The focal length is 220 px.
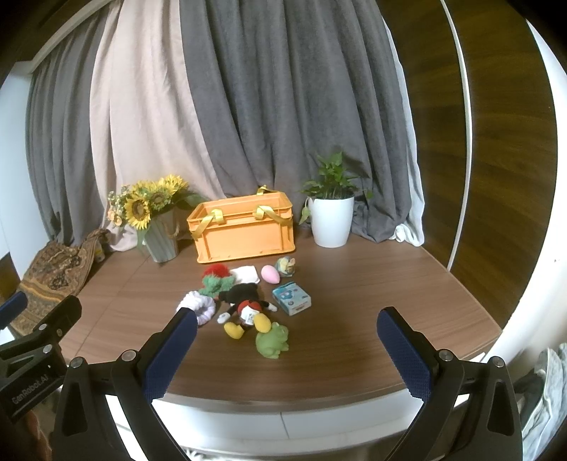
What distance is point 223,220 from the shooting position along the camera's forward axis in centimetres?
55.9

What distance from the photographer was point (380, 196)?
0.627 m

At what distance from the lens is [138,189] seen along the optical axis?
51.5 centimetres

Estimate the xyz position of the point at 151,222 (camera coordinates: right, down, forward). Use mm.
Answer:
(-391, -30, 566)

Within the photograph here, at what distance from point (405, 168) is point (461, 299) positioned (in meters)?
0.397

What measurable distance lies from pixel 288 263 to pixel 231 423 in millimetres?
358

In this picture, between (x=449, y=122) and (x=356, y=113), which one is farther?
(x=356, y=113)

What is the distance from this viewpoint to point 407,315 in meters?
0.364

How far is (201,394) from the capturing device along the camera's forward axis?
245mm

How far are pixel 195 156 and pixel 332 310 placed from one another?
64.6 cm

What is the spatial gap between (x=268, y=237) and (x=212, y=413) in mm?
464

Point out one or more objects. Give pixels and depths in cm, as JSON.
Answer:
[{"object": "sunflower vase", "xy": [161, 241], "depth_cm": 61.1}, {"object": "mouse plush", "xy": [246, 305], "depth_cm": 35.9}, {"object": "wooden table", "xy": [372, 284], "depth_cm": 47.3}, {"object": "crate", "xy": [244, 229], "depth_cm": 59.2}, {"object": "white plant pot", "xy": [331, 222], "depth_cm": 61.1}, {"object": "green frog", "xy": [273, 341], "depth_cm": 31.5}]

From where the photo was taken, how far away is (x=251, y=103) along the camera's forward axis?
0.609m

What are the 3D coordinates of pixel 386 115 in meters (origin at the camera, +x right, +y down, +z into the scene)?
(0.293, -0.337, 0.521)

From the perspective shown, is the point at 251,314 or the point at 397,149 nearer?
the point at 251,314

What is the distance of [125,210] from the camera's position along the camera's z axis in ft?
1.639

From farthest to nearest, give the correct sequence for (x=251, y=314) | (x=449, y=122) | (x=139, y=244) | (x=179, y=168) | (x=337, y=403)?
(x=179, y=168), (x=139, y=244), (x=449, y=122), (x=251, y=314), (x=337, y=403)

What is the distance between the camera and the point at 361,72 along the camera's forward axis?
0.480 m
